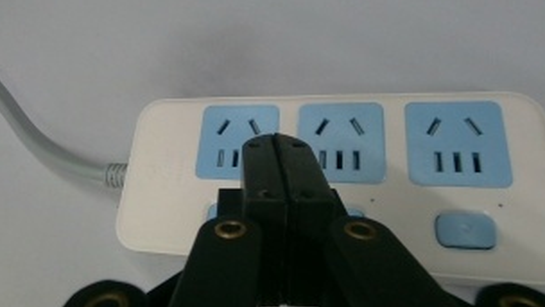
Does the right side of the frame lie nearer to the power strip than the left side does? Yes
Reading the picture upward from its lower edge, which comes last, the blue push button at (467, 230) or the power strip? The power strip
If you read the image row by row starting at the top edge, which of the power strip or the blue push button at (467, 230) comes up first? The power strip
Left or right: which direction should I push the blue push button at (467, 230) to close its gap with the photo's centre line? Left
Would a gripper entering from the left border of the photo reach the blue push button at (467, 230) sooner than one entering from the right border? No
